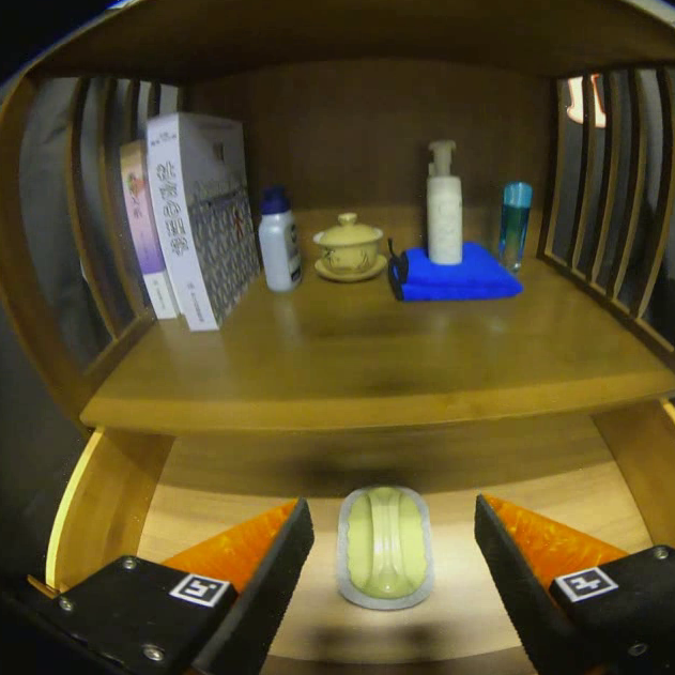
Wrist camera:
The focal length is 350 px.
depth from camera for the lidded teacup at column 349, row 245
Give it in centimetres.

Along the camera's viewing axis, the lidded teacup at column 349, row 245 is 35.6 cm out.

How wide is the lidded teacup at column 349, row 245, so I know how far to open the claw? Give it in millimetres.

The true width of the lidded teacup at column 349, row 245 is 70 mm.

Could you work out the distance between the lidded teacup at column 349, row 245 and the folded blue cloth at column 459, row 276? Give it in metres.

In the real scene, the lidded teacup at column 349, row 245 and the folded blue cloth at column 459, row 276 are separated by 0.124 m, point to point.

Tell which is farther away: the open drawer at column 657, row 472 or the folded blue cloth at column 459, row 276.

Between the folded blue cloth at column 459, row 276 and the open drawer at column 657, row 472, the one that lies farther from the camera is the folded blue cloth.

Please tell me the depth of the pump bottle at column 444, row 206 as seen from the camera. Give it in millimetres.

The pump bottle at column 444, row 206 is at a depth of 371 mm.

